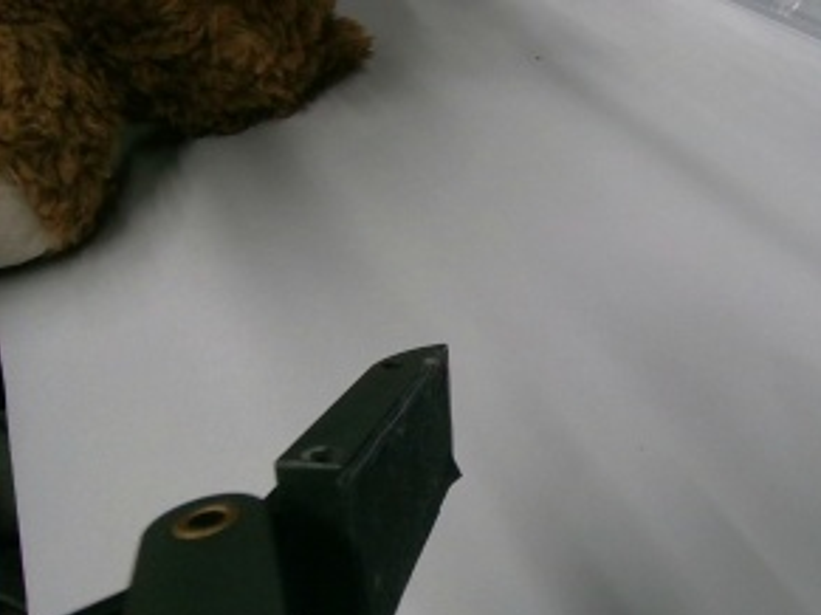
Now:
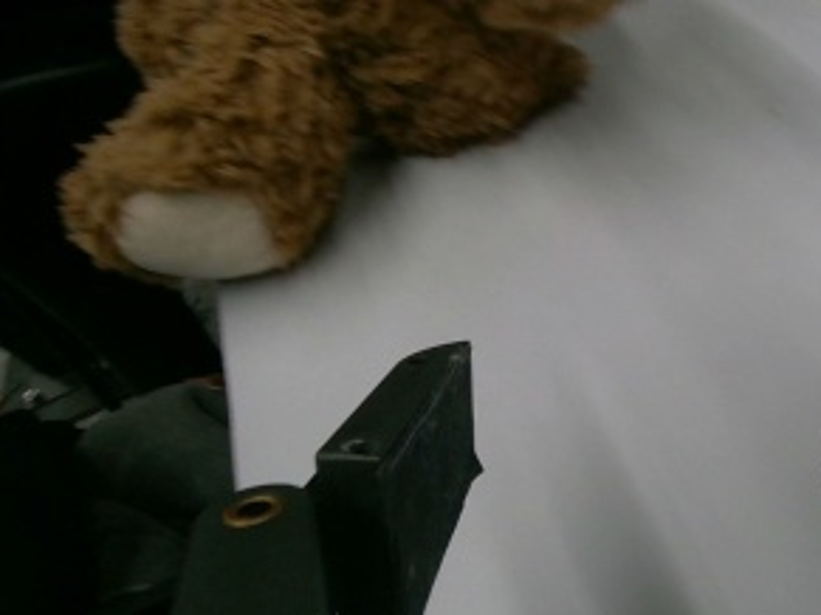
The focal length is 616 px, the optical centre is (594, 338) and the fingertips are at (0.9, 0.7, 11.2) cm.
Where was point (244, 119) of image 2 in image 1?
out of view
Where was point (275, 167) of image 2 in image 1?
[24, 142]
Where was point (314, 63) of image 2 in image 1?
[56, 38]
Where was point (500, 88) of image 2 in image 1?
[272, 58]
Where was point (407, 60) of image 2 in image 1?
[165, 34]
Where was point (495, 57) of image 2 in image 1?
[259, 27]
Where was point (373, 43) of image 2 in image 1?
[123, 19]
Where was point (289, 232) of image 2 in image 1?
[56, 210]
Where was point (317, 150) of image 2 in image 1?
[75, 126]
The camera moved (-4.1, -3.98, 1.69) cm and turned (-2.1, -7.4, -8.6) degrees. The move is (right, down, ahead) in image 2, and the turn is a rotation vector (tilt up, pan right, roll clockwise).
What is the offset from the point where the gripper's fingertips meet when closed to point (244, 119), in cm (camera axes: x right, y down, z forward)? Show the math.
Match in image 1: out of view, so can't triangulate
Estimated depth ≈ 19.2 cm
Right of the camera = (x - centre x) * depth / focal length = (244 - 594) * 19.2 / 616 = -10.9 cm
Down from the camera = (y - centre y) * depth / focal length = (119 - 338) * 19.2 / 616 = -6.8 cm
From the fingertips = (right, down, depth) - fingertips = (-10.9, -6.8, 19.2) - (0.9, 0.7, 11.2) = (-11.8, -7.5, 8.0) cm
Between the fingers? no
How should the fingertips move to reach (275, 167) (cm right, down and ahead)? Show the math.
Match in image 1: (24, 142)
Lens distortion: small
With the camera's turn undone = (24, 142) rotated by (2.1, 7.4, 8.6) degrees = (183, 67)
Shift in y = 67 - 167 = -100 px
Pixels from centre = 67 - 338 = -271 px
Depth = (focal length * move down - pixels from centre * move ahead) / shift = (616 * (-3.98) - (-271) * 1.69) / (-100) = (-2451.68 - (-457.99)) / (-100) = -1993.69 / (-100) = 19.9 cm
Right of the camera = (x - centre x) * depth / focal length = (275 - 594) * 19.9 / 616 = -10.3 cm
Down from the camera = (y - centre y) * depth / focal length = (167 - 338) * 19.9 / 616 = -5.5 cm
From the fingertips = (right, down, depth) - fingertips = (-10.3, -5.5, 19.9) - (0.9, 0.7, 11.2) = (-11.2, -6.2, 8.7) cm
Between the fingers? no
